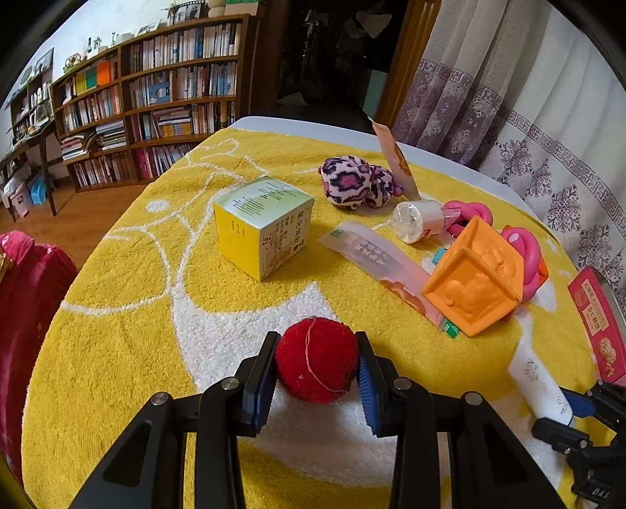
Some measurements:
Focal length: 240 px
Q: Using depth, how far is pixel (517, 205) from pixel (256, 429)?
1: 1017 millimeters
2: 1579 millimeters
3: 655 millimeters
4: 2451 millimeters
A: 3
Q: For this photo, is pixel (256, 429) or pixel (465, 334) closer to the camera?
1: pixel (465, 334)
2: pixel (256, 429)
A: 2
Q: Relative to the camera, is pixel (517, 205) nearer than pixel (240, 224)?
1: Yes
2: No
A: 2
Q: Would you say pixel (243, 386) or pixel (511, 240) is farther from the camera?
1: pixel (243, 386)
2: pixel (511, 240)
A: 2
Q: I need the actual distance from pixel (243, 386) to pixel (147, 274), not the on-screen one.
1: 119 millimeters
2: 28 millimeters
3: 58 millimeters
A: 1
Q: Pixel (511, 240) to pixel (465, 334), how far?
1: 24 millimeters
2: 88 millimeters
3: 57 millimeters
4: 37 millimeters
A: 2
